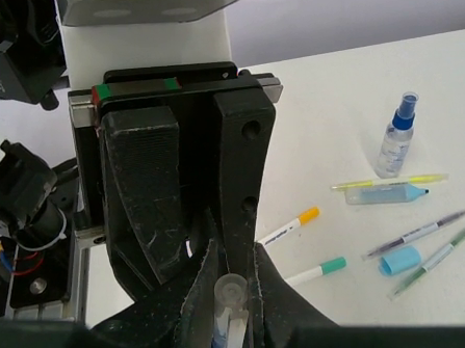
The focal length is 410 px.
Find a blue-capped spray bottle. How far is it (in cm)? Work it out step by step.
Location: (397, 138)
Endpoints: (385, 131), (410, 140)
Apparent span = √((410 - 385)² + (140 - 131)²) = 27 px
Real span ≈ 3.1 cm
Distance from the camera = focal length · real span / apparent span = 410 · 3.1 / 27 = 47.1 cm
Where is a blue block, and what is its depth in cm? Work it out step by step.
Location: (402, 260)
Endpoints: (380, 269), (419, 253)
Apparent span = √((419 - 380)² + (269 - 253)²) = 42 px
Real span ≈ 4.8 cm
Distance from the camera = focal length · real span / apparent span = 410 · 4.8 / 42 = 46.9 cm
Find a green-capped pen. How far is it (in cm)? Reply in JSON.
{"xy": [318, 270], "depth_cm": 47.0}
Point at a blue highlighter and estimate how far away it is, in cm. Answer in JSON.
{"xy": [386, 194], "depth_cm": 51.7}
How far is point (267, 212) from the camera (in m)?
0.522
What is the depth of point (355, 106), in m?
0.607
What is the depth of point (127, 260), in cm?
17.6
